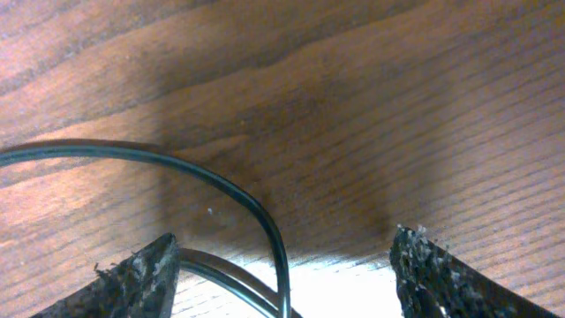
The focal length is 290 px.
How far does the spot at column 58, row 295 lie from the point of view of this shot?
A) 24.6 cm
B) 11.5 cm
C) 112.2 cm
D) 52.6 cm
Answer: B
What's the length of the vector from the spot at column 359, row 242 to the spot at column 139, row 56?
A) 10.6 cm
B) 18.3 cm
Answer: A
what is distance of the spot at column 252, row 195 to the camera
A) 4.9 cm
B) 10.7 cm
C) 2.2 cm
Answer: B
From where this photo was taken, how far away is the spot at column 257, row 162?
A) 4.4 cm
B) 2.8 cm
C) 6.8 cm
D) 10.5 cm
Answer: D
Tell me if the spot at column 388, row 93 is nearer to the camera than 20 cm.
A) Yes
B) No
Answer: A
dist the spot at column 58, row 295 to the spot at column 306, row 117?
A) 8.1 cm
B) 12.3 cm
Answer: B
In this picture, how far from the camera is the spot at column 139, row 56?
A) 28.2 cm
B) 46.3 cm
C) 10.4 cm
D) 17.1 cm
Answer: C
